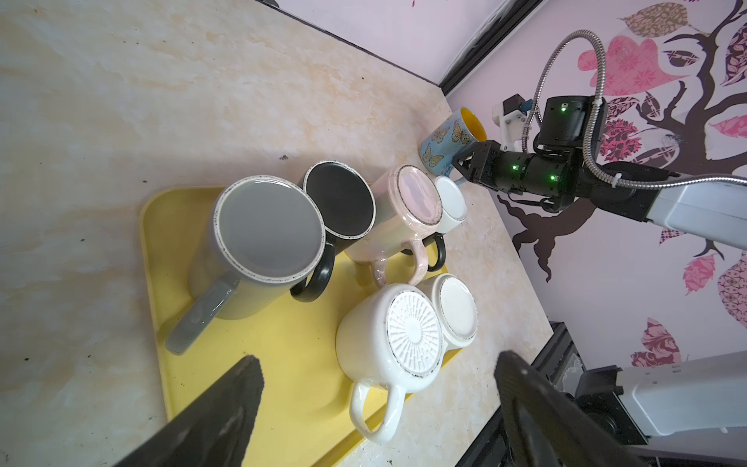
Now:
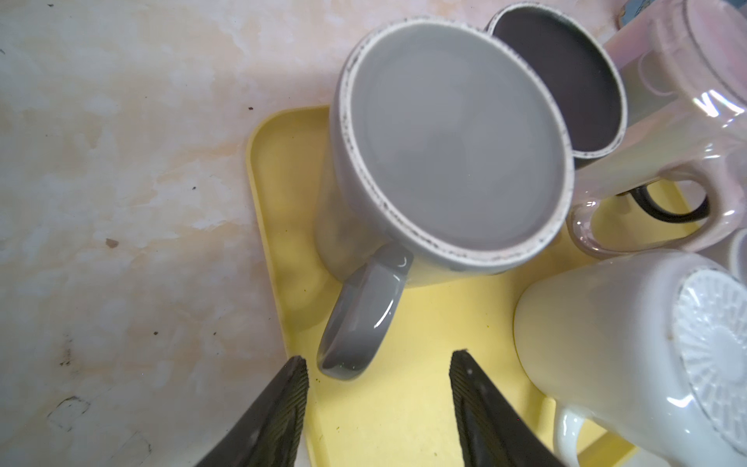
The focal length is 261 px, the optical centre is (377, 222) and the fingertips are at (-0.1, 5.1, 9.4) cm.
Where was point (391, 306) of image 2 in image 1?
[221, 304]
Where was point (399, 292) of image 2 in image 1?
[228, 297]
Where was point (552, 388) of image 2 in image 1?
[352, 372]
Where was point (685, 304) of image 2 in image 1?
[395, 307]
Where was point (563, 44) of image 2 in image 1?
[348, 181]
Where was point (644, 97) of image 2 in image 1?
[386, 210]
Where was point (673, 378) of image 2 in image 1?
[384, 341]
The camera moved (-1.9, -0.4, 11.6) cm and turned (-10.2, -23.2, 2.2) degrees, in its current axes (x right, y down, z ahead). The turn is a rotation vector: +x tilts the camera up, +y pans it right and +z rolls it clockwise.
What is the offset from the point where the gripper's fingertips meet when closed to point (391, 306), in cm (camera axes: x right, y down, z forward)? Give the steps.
In image 1: (221, 304)
Lens distortion: small, but non-square pixels can throw off triangulation
Estimated depth ≈ 8.1 cm
Right of the camera ≈ 0.4 cm
Down from the camera ≈ 2.4 cm
Offset = (right, down, depth) - fingertips = (0.4, 2.4, 8.1) - (-0.1, 5.1, 9.4) = (0.5, -2.7, -1.3) cm
Between the fingers? no
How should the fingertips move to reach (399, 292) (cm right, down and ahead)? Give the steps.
In image 1: (228, 297)
Lens distortion: small, but non-square pixels can throw off triangulation
Estimated depth ≈ 8.1 cm
Right of the camera ≈ 0.7 cm
Down from the camera ≈ 2.0 cm
Offset = (right, down, depth) - fingertips = (0.7, 2.0, 8.1) - (-0.1, 5.1, 9.4) = (0.8, -3.1, -1.3) cm
Between the fingers? no
